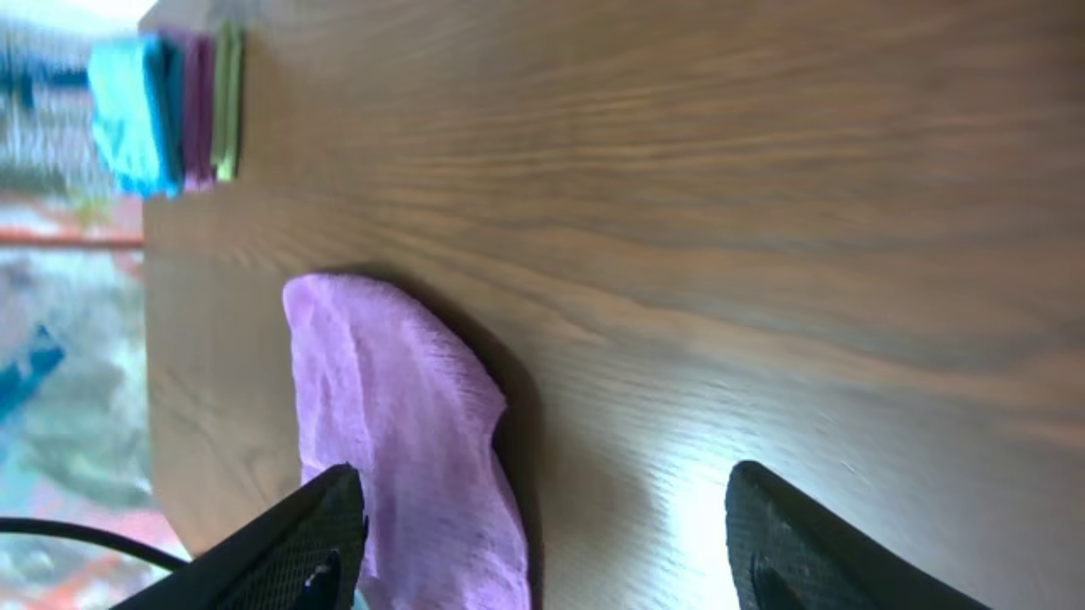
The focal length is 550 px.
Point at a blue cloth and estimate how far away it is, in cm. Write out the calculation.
Position in the image: (133, 66)
Edge pixels: (135, 38), (135, 194)
Size in pixels = 194 - 38 = 156 px
Physical size ~ 14.8 cm
Depth = focal length * physical size / size in pixels = 550 * 14.8 / 156 = 52.2 cm
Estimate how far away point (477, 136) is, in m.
0.306
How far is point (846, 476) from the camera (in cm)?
18.3
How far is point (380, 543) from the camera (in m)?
0.392
